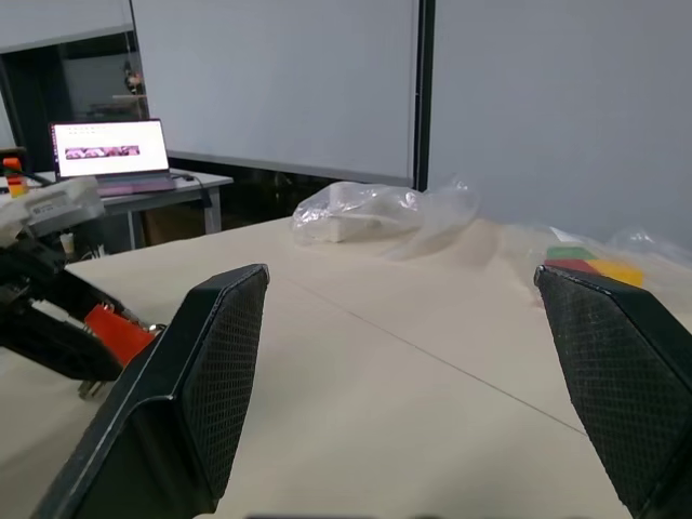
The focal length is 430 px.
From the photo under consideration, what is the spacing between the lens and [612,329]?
0.072 meters

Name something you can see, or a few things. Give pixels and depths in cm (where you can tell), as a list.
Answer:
- toy cubes (589, 264)
- plastic bag (378, 211): 57.6 cm

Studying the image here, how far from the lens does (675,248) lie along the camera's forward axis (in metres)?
0.455

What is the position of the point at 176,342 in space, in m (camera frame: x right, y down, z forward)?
(-0.025, 0.013, 0.065)

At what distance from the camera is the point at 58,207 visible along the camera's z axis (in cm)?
21.5

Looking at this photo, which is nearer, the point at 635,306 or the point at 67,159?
the point at 635,306

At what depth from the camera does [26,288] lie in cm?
21.2

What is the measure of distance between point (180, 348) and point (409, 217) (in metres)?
0.525

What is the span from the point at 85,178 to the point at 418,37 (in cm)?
84.5

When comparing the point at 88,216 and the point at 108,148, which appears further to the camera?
the point at 108,148

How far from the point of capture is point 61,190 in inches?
8.58

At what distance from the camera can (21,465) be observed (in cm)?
22.8

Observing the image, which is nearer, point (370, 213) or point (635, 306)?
point (635, 306)

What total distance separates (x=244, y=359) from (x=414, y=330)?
300 millimetres

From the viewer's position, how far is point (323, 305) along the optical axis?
418 mm

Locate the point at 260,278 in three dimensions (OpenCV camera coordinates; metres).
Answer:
(-0.018, 0.005, 0.095)

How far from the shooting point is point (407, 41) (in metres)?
0.912

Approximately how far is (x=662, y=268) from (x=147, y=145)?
4.713 ft
